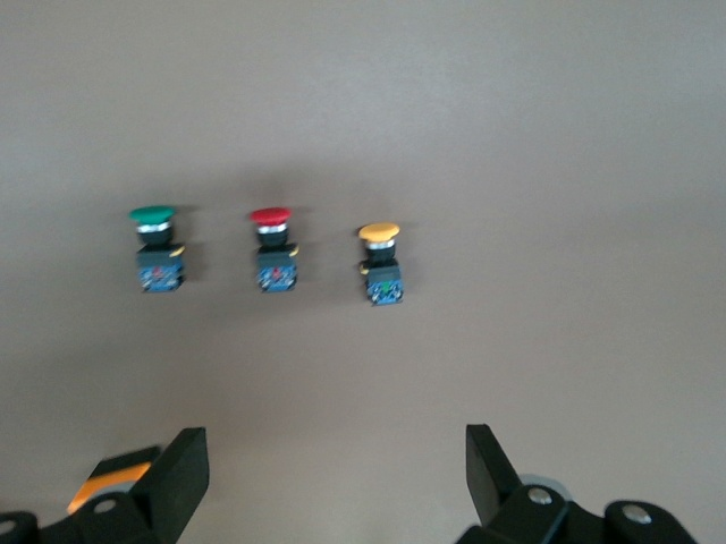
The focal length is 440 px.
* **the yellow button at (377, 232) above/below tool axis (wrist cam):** 0.068 meters up
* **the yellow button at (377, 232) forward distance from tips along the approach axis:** 0.270 meters
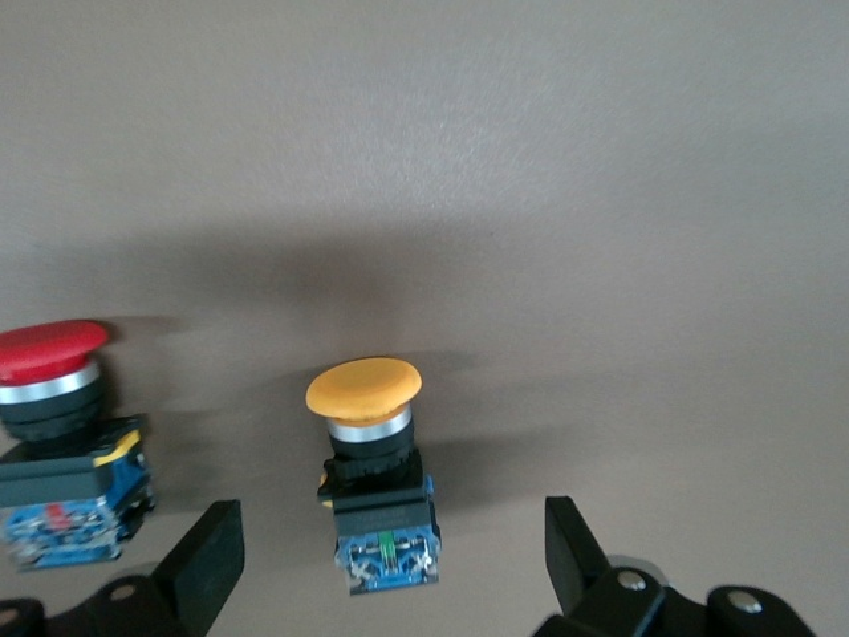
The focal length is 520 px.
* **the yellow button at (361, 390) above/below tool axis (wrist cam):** 0.035 meters up
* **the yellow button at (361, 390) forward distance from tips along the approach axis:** 0.014 meters
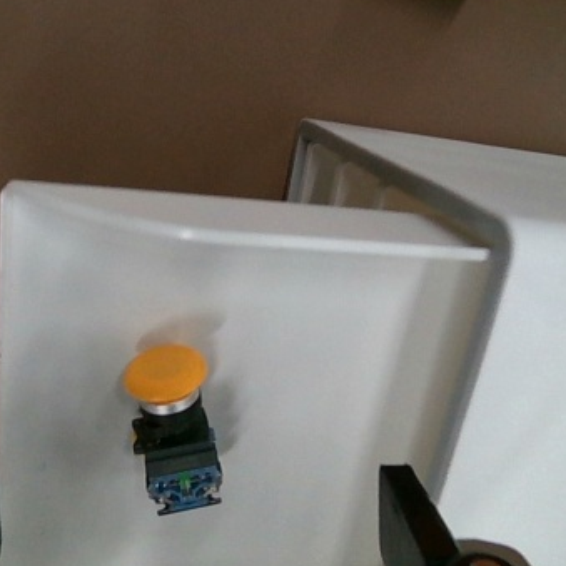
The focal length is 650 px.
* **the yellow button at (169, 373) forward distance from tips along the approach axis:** 0.130 meters
